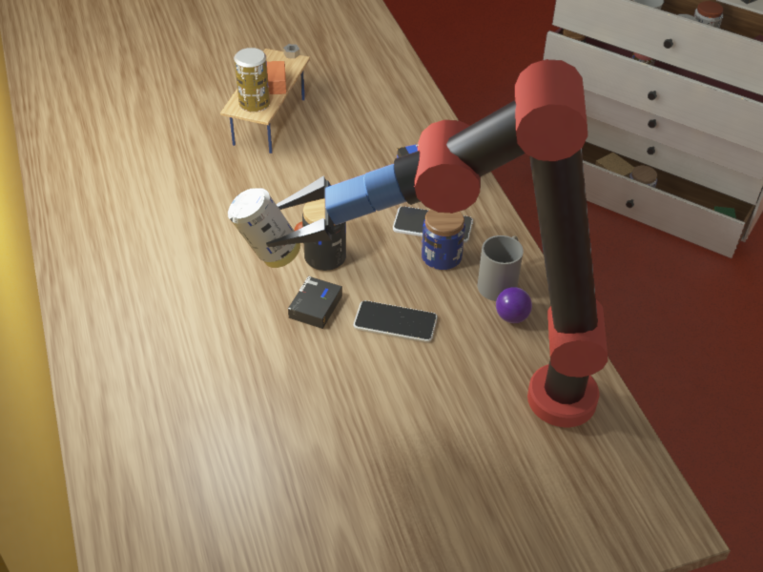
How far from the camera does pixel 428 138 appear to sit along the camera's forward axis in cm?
143.7

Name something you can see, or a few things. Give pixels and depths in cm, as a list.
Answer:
- box (315, 302): 188.0 cm
- ball (513, 305): 184.4 cm

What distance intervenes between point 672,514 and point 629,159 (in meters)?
2.146

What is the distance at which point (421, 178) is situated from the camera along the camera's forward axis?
1.403 m

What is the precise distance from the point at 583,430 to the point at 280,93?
0.987 meters

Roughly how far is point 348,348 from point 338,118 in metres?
0.682

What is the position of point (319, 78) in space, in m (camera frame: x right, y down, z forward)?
(-0.146, -0.493, 2.418)

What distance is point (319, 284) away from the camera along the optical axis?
6.272ft

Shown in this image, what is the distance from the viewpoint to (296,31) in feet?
8.382

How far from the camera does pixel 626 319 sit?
123.12 inches

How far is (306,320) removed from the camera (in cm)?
187.4

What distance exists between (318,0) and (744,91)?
1.346 meters

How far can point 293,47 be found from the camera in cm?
230.1

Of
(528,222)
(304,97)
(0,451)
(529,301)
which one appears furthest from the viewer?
(528,222)

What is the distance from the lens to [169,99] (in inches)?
92.55

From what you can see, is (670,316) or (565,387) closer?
(565,387)

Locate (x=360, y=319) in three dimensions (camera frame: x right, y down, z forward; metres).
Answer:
(-0.038, 0.063, 1.880)

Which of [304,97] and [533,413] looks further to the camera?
[304,97]
